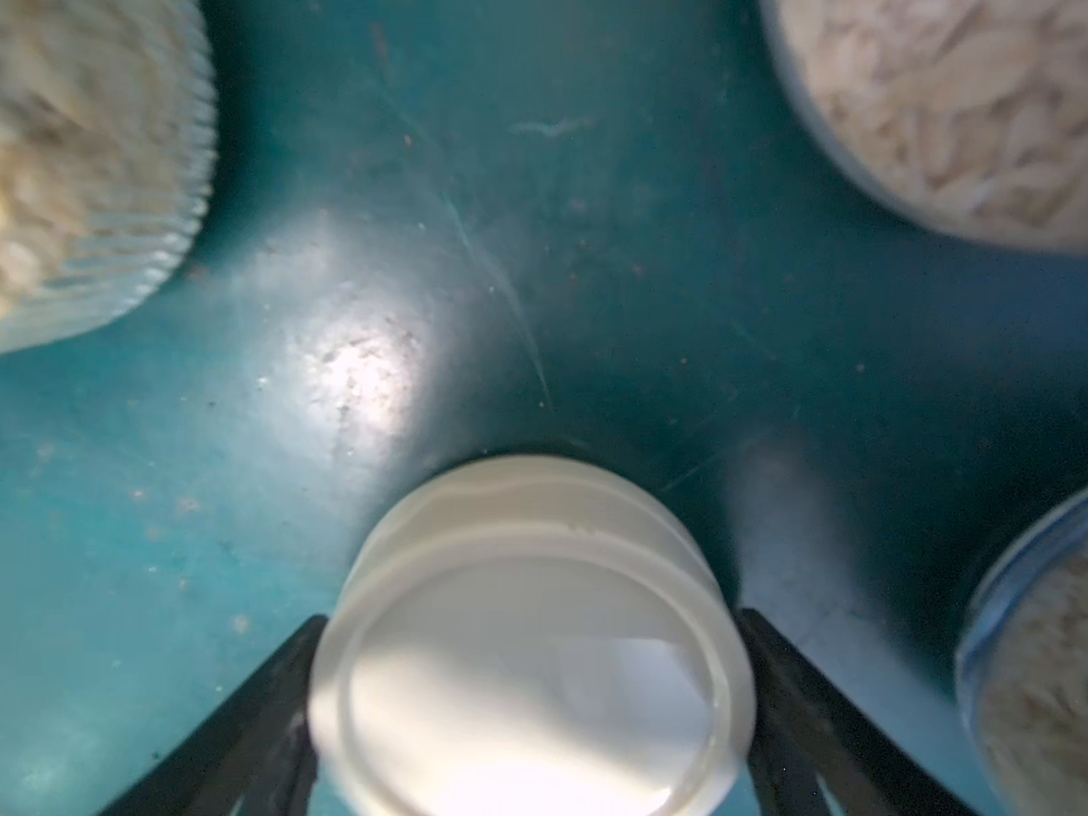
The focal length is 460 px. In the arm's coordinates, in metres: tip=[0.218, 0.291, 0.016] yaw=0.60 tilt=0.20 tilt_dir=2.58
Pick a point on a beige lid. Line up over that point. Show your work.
Beige lid: at (530, 670)
Where the gripper would land: (522, 643)
Gap right in the picture ≈ 0.002 m
Gap up in the picture ≈ 0.011 m, ignoring height (the point only appears below the landing spot because of the viewpoint)
Picture right, in the arm's axes = (cos(yaw), sin(yaw)) = (cos(0.60), sin(0.60)) = (0.825, 0.565)
Picture up, in the arm's axes = (-sin(yaw), cos(yaw)) = (-0.565, 0.825)
Move = gap right × picture right + gap up × picture up = 0.002 × (0.825, 0.565) + 0.011 × (-0.565, 0.825) = (-0.005, 0.010) m
New position = tip + move = (0.218, 0.291) + (-0.005, 0.010) = (0.213, 0.301) m
Length of the move = √((-0.005)² + 0.010²) = 0.011 m
Lined up before moving (within 0.02 m)? 0.011 < 0.02, so yes
